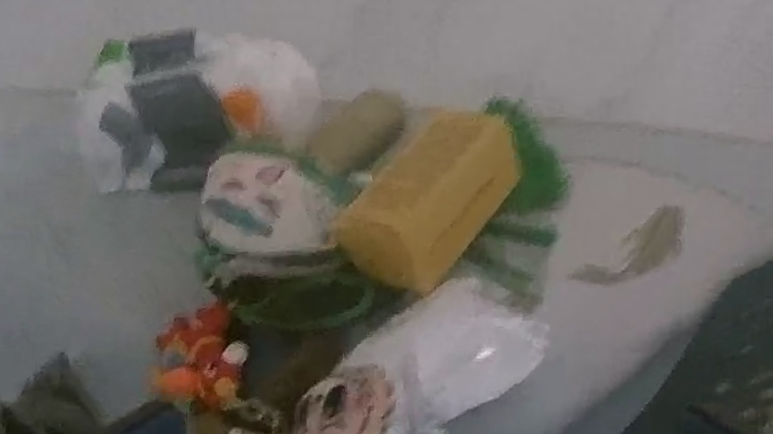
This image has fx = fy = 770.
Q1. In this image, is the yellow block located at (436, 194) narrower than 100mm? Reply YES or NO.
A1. YES

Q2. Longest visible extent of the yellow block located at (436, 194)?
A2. ~78mm

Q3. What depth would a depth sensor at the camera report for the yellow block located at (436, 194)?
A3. ~271mm

